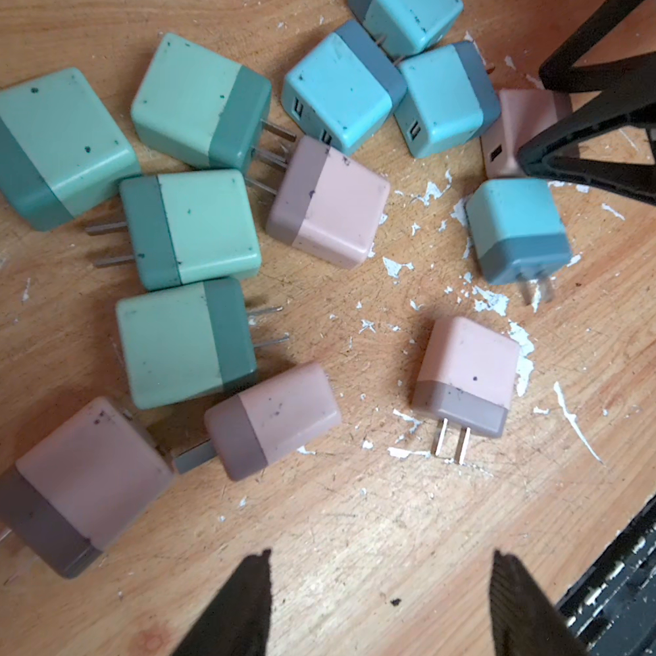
Which side would I find the pink plug at 85,482 on relative to my fingers, left or right? Answer in a sentence.
=> With the gripper as reference, the pink plug at 85,482 sits to the left.
Advance the TCP 70 mm along its approach direction: would it remain short of the pink plug at 85,482?
=> nope
